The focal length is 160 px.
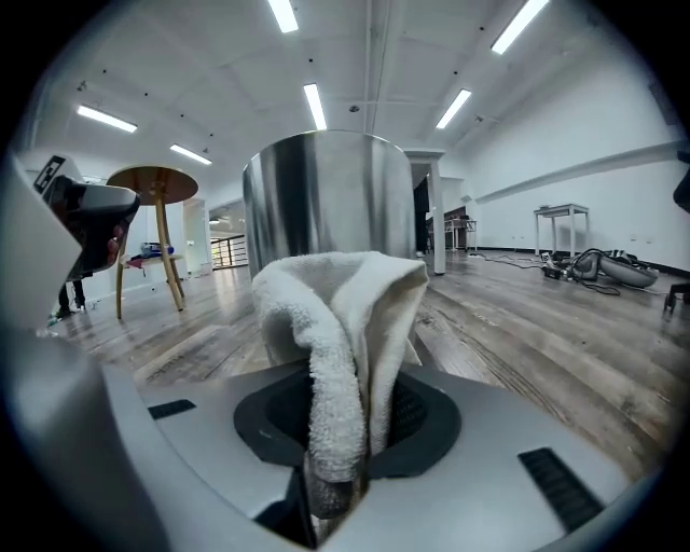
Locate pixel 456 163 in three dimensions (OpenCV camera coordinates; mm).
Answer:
(3197, -3377, 3686)

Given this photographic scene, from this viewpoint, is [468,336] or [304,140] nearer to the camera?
[304,140]

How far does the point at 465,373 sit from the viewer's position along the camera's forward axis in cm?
19.7

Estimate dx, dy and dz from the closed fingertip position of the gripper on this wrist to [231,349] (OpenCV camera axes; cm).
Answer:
(-25.8, 11.1, 19.9)

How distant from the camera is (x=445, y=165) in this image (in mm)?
3746

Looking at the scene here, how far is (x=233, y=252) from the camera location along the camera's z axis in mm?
4624

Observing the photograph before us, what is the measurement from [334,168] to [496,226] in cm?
512.7

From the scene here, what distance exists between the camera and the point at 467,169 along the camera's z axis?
362.1cm

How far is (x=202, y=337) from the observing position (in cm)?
35.0

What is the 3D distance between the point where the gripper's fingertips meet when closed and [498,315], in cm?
48.3

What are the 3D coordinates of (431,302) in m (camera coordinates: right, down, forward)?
(0.283, 0.083, 0.513)

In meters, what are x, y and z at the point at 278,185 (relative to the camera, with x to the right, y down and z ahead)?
(-0.059, -0.078, 0.121)

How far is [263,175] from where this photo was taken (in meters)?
0.12

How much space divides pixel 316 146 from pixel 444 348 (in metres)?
0.36

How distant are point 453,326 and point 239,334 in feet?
1.79

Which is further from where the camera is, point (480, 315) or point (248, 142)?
point (248, 142)

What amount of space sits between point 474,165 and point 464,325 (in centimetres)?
546.0

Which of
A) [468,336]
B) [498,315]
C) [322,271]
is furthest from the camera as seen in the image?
[498,315]

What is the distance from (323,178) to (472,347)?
1.175 ft

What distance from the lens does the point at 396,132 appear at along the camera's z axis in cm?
353.2

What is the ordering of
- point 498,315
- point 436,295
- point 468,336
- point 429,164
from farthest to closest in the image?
point 429,164 > point 436,295 > point 498,315 > point 468,336

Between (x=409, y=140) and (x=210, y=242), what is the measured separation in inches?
270.73

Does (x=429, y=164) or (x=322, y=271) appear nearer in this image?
(x=322, y=271)

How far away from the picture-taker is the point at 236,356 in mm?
283

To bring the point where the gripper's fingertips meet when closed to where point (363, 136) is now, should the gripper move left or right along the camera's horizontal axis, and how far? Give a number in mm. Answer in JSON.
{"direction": "right", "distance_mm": 21}

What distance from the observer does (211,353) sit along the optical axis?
28.4 centimetres

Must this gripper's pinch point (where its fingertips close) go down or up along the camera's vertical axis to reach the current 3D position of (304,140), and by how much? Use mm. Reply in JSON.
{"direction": "up", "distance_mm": 166}
